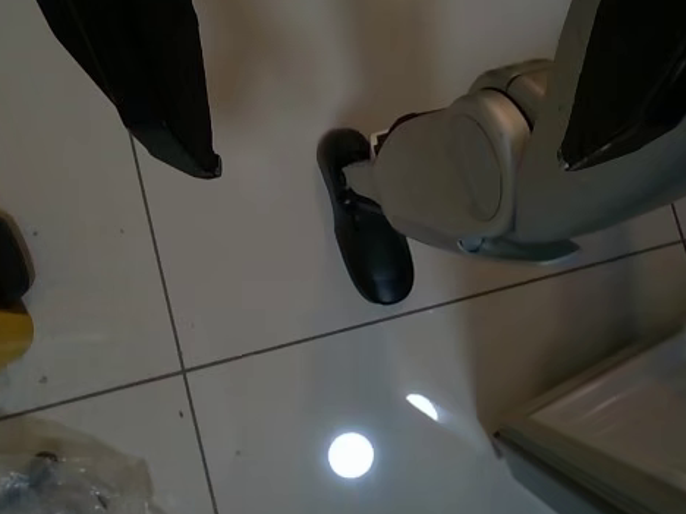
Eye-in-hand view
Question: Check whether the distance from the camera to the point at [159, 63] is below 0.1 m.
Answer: Yes.

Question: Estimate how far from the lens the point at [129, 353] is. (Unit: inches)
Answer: 22.8 in.

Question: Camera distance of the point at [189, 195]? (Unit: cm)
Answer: 59.6 cm.

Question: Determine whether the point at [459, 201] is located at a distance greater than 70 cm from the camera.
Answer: No.

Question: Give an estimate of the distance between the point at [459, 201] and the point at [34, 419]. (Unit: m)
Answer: 0.477 m.

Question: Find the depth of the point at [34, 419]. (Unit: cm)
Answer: 55.4 cm.

